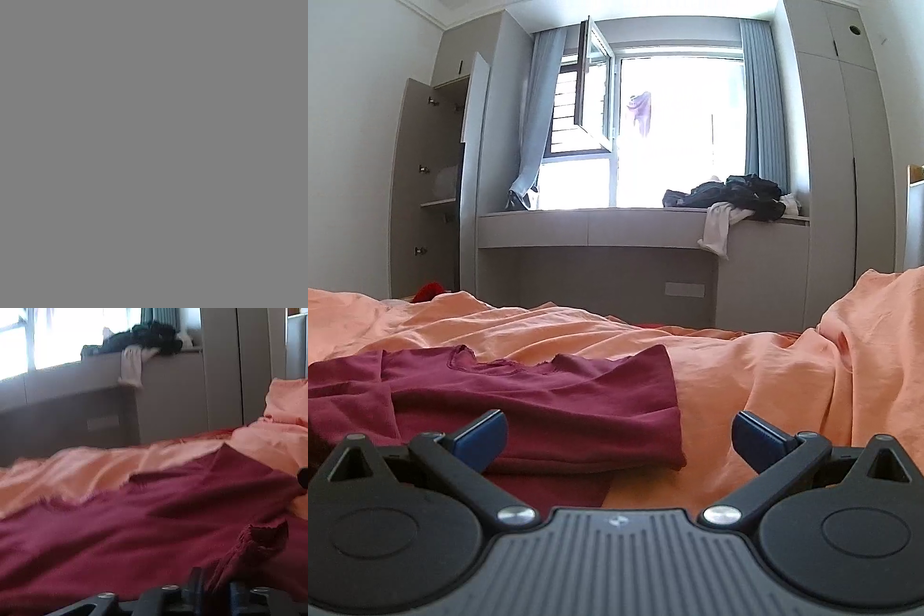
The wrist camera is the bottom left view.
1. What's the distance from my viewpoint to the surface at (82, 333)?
2.4 m
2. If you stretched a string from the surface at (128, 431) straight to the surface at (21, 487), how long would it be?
1.7 m
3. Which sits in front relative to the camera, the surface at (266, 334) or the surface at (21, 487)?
the surface at (21, 487)
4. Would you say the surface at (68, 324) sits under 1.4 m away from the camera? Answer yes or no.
no
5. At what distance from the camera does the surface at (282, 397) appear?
0.9 m
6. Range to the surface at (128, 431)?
2.2 m
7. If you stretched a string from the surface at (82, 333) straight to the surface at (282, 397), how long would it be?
2.1 m
